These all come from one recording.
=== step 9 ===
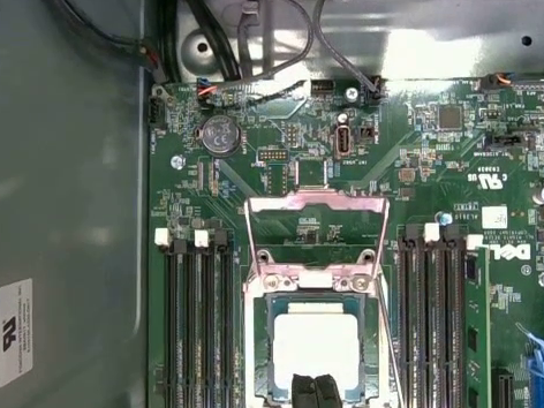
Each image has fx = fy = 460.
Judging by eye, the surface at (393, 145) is 24.1cm from the camera.
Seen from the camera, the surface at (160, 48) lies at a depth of 26.5cm.
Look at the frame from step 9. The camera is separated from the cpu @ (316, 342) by 23.2cm.
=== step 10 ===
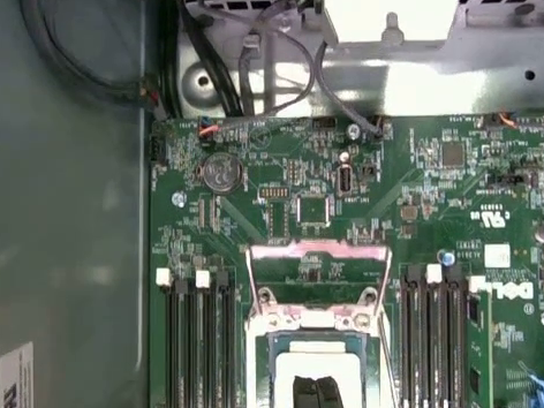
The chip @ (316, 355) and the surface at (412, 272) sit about 6.5cm from each other.
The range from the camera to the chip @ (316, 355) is 23.3cm.
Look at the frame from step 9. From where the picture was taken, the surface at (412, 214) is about 23.9cm away.
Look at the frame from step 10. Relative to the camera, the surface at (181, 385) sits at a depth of 24.4cm.
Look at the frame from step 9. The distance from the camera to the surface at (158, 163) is 25.2cm.
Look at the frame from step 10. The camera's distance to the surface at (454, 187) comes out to 23.7cm.
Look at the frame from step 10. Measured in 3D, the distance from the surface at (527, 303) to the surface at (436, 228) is 6.1cm.
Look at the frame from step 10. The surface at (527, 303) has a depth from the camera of 23.2cm.
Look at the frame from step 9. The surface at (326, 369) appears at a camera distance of 23.0cm.
